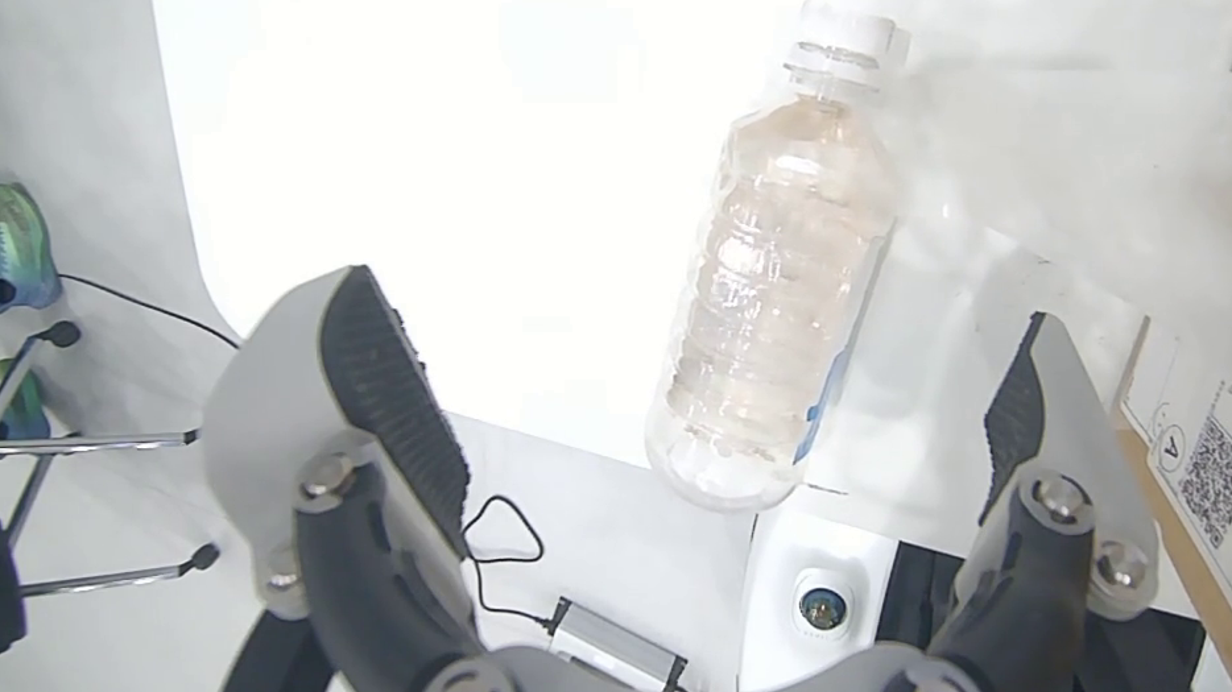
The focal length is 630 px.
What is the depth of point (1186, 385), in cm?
19.3
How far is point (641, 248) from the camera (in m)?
0.28
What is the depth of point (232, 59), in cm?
29.6
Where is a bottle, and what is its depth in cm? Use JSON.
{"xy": [806, 182], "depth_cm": 19.5}
